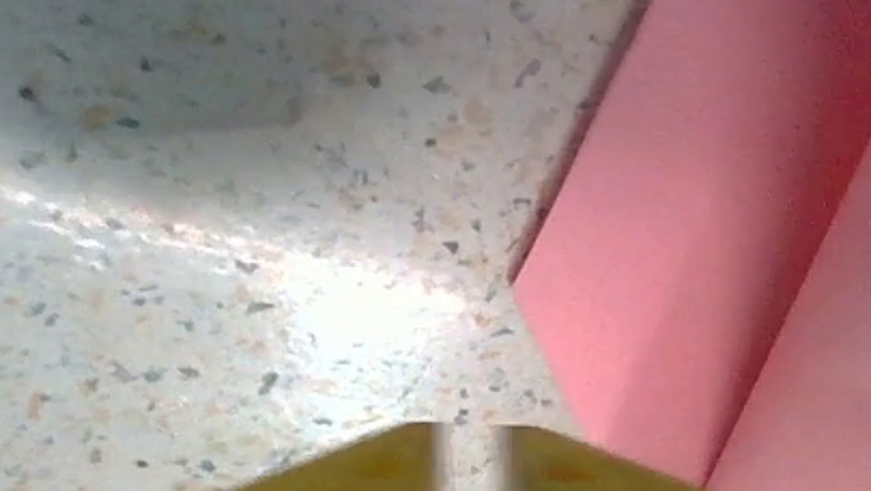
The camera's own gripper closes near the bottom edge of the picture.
left or right from the gripper to the paper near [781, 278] - Right
